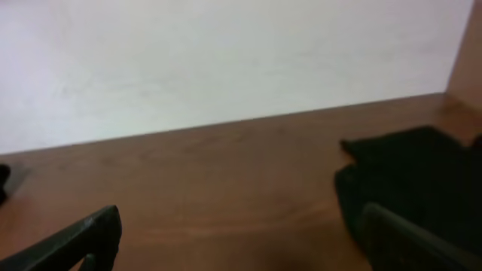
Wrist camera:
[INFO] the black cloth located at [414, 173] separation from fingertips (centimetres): 44.5
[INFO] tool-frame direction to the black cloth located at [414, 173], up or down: down
